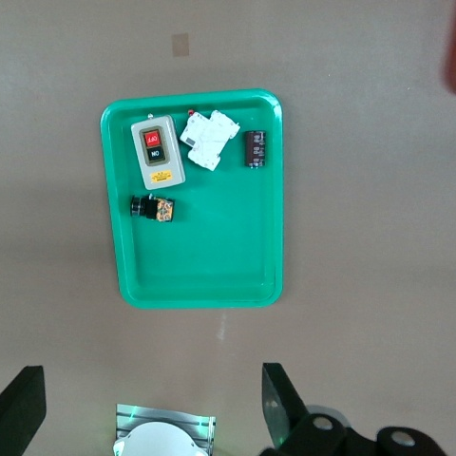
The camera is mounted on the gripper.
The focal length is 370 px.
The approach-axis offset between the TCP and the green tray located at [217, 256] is 44.2cm.
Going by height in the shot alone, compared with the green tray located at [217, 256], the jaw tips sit lower.
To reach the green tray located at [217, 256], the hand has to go right.
